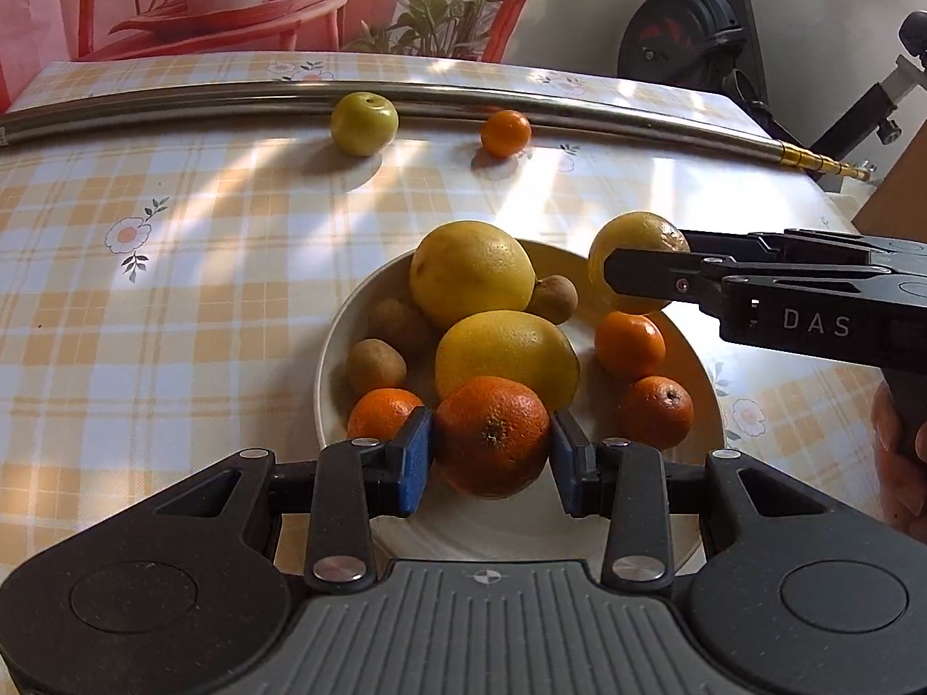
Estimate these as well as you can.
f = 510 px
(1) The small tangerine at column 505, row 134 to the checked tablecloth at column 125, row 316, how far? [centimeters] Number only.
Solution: 28.0
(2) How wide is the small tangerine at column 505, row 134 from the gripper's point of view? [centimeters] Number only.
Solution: 4.0
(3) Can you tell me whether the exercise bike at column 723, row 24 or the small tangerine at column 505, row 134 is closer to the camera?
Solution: small tangerine
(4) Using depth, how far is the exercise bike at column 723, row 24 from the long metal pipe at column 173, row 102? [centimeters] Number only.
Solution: 122.3
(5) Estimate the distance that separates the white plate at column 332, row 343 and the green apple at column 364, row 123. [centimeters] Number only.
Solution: 17.2
